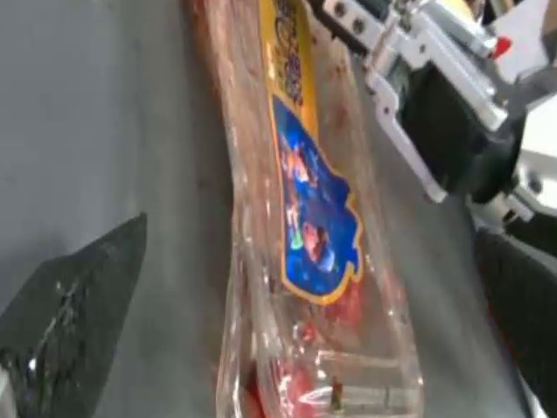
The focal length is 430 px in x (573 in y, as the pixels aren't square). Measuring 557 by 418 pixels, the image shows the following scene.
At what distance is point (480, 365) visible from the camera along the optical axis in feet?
0.989

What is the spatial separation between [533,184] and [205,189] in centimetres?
13.3

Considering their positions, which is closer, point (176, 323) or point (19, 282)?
point (19, 282)

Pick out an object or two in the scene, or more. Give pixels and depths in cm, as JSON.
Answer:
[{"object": "tray", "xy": [302, 249], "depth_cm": 15.3}]

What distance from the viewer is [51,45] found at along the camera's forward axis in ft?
0.505

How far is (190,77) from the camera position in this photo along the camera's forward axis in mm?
200

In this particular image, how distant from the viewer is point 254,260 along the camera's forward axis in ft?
0.442

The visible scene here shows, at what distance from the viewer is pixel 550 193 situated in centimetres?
16.6

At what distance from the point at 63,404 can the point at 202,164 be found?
0.112 meters

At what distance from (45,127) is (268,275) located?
3.25 inches

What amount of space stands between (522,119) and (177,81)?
0.467 feet

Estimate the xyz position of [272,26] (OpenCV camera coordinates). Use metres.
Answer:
(-0.003, -0.057, 0.182)

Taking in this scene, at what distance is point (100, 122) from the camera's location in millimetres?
157

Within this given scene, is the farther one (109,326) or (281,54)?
(281,54)

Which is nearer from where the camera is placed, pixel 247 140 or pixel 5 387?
pixel 5 387

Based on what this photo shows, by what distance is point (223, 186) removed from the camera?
190mm

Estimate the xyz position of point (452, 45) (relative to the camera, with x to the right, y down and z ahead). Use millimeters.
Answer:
(68, -48, 170)

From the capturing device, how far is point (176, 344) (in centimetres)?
14.7
